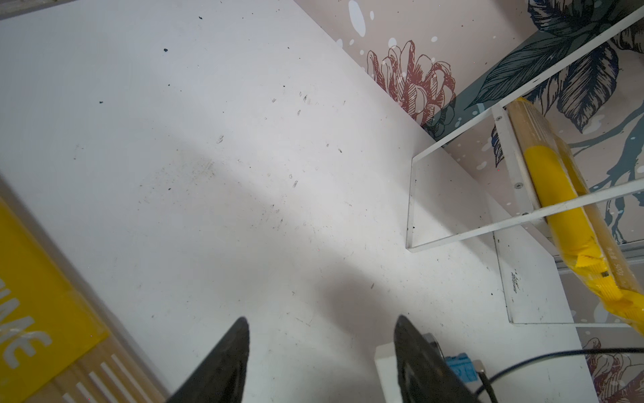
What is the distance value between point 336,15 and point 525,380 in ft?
2.445

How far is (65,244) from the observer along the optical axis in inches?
6.36

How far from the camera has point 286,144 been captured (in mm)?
308

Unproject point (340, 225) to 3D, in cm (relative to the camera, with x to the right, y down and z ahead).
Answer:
(2.7, 3.6, 30.4)

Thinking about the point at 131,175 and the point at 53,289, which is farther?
the point at 131,175

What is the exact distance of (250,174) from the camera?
0.855 ft

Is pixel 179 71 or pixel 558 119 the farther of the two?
pixel 558 119

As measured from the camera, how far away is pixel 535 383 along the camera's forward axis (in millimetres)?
401

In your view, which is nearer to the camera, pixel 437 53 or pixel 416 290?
pixel 416 290

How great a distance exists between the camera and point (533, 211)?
0.232m

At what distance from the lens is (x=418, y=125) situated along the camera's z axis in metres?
0.557

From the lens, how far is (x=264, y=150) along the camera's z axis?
11.20 inches

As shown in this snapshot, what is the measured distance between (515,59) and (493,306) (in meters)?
0.458

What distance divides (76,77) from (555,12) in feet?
2.274

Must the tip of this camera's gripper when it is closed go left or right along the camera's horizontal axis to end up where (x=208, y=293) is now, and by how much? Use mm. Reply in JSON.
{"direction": "left", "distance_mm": 96}

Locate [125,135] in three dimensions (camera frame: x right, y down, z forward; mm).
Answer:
(-180, -53, 209)

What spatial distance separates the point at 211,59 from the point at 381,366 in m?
0.360

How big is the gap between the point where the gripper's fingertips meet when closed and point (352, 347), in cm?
18.6

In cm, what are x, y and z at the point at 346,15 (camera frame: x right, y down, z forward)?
(5.6, -36.4, 48.9)

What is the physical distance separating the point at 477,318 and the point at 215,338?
1.363ft

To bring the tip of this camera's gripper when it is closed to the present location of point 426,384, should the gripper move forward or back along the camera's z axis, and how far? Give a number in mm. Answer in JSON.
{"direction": "back", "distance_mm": 27}

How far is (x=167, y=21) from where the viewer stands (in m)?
0.282

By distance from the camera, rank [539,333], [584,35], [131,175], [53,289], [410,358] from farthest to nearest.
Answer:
[539,333] > [584,35] > [131,175] > [53,289] > [410,358]

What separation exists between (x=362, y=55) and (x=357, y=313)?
0.513m

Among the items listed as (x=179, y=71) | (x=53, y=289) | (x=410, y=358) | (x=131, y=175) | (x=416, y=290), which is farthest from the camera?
(x=416, y=290)

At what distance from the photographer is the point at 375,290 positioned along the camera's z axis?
0.294 meters

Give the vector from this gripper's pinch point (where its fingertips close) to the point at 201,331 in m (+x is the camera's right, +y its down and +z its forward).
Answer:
(-0.095, 0.051, 0.089)
